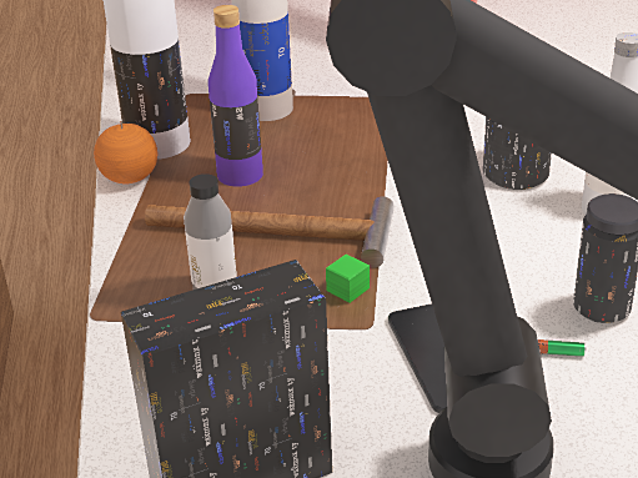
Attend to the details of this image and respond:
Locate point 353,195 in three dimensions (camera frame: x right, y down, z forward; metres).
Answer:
(0.044, -0.055, 1.352)

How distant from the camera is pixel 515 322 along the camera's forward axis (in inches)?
34.13

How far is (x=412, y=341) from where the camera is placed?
1109 millimetres

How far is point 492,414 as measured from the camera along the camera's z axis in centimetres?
88.1

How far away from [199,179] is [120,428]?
26.9 centimetres

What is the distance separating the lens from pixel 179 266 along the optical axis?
1.24 meters

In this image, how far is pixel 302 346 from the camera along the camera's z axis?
0.88 metres

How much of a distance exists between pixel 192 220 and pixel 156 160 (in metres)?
0.28

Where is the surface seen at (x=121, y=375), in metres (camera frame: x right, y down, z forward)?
(-0.200, 0.138, 1.096)

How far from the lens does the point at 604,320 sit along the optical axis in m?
1.12

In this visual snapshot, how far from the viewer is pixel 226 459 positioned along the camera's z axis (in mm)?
909

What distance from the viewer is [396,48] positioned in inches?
27.36

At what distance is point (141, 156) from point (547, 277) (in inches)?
20.71

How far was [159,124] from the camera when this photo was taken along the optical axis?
141.1 centimetres

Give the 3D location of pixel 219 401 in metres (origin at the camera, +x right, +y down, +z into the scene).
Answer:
(-0.080, 0.131, 0.869)
